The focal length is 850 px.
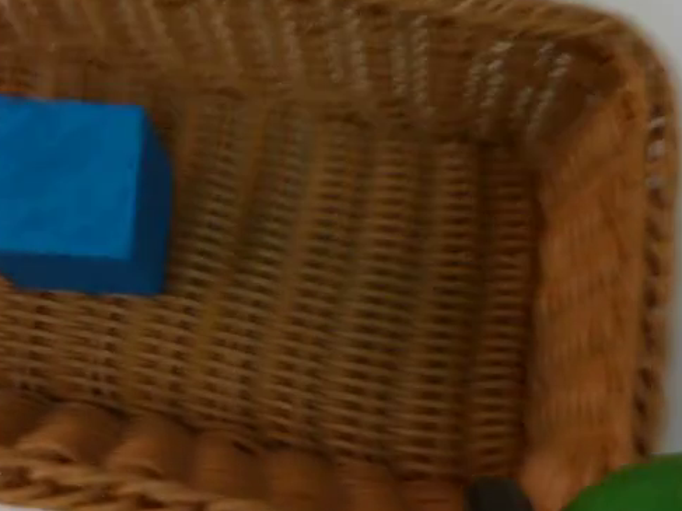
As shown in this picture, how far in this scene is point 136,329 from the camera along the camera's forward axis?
0.968ft

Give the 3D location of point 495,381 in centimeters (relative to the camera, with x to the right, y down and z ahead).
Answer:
(5.4, 4.4, 29.4)

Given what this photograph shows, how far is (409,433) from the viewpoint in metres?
0.287

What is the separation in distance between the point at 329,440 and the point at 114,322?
85mm

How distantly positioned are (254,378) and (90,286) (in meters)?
0.062

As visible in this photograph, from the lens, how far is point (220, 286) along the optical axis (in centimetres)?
30.0

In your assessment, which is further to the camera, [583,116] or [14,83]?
[14,83]

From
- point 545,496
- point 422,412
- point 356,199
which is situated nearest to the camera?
point 545,496

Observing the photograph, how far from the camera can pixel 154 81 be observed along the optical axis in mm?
323

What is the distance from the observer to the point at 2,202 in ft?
0.828

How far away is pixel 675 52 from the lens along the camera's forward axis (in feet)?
1.127

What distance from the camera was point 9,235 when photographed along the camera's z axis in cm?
25.0

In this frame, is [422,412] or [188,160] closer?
[422,412]

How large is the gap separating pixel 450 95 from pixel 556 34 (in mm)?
46

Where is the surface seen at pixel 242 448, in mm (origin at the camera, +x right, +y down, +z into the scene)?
(-33, 65, 283)

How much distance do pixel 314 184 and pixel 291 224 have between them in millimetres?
17

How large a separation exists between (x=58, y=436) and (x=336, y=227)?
4.59 inches

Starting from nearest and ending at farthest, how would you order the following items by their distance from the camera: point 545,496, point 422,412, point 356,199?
point 545,496 < point 422,412 < point 356,199

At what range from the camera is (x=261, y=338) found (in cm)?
29.5

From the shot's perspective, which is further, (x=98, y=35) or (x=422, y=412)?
(x=98, y=35)

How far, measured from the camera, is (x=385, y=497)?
0.868ft

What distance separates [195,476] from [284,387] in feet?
0.170

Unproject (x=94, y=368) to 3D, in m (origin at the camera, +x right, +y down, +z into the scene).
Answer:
(-0.084, 0.039, 0.292)
